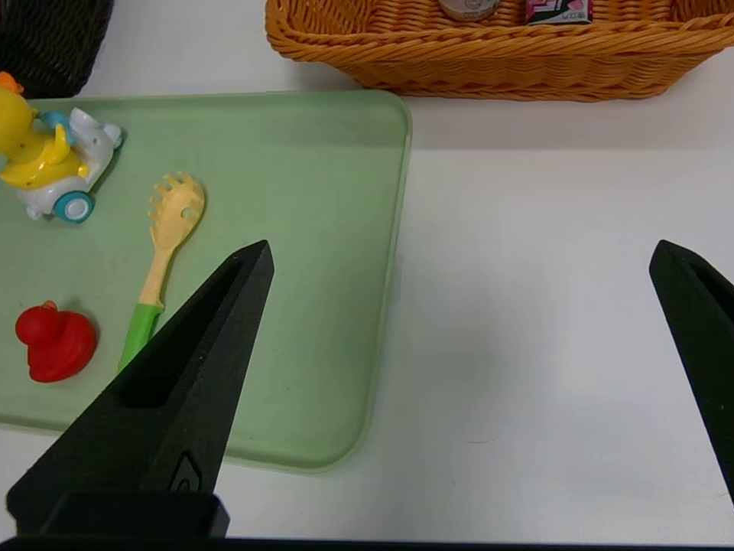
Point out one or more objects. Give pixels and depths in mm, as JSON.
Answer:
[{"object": "orange basket", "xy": [527, 62], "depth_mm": 300}]

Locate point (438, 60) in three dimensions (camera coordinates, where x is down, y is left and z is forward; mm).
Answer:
(-128, -43, 294)

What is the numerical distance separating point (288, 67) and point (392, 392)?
0.947 ft

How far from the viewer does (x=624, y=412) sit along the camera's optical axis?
10.43 inches

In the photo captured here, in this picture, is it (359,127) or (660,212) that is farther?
(359,127)

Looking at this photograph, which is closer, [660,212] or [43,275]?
[660,212]

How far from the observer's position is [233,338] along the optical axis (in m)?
0.10

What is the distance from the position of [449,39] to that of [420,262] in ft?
0.45

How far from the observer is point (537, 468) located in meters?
0.27

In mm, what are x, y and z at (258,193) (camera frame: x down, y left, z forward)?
(-62, 80, 385)

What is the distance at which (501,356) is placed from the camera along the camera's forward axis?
295 mm

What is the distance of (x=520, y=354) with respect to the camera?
0.29 meters

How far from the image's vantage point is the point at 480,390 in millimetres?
291

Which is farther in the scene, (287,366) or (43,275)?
(43,275)

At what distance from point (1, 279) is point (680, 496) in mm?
494

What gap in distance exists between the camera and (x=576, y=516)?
0.827ft

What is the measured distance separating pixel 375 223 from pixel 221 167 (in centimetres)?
13.8

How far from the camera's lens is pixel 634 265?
295 mm
